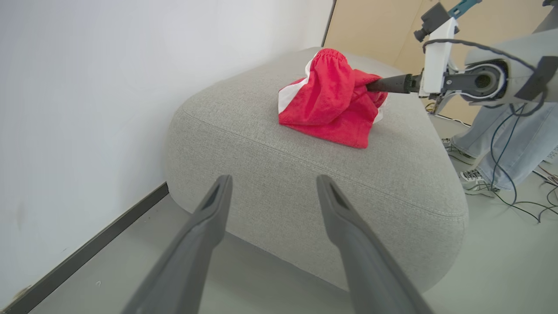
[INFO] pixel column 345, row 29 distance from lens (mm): 1561
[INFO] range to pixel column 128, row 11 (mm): 336
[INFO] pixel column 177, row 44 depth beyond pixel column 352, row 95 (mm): 146
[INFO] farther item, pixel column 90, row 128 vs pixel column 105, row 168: pixel column 105, row 168
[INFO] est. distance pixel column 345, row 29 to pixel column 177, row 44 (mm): 1482
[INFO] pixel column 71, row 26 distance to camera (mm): 275
